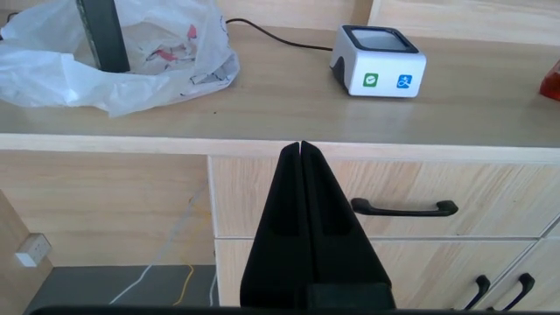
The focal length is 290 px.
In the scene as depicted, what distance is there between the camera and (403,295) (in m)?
0.476

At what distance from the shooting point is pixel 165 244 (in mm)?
1012

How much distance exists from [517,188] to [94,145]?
0.469 m

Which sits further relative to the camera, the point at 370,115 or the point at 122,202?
the point at 122,202

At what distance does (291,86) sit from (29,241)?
3.455 ft

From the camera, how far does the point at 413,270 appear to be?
0.434 metres

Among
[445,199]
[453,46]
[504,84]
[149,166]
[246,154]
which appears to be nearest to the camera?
[246,154]

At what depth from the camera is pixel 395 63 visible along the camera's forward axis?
0.356m

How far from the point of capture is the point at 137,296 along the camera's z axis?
98.4cm

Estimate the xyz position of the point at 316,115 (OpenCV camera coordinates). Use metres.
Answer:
(0.046, -0.058, 0.326)

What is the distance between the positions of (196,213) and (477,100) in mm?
798

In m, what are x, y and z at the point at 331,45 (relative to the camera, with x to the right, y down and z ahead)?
(0.107, -0.231, 0.545)

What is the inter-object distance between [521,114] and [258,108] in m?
0.330

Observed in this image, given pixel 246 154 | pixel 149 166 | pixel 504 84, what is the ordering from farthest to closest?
pixel 149 166 → pixel 504 84 → pixel 246 154

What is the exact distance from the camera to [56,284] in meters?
1.004

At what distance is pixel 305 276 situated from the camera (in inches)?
2.55

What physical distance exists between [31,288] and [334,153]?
1.196m

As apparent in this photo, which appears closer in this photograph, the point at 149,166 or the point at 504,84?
the point at 504,84

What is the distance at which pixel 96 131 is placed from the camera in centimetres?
26.4

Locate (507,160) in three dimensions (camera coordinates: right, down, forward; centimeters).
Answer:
(25.3, -0.6, 30.3)

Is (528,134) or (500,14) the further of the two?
(500,14)

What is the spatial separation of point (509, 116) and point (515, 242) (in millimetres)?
188

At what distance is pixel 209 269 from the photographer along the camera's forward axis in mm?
1055
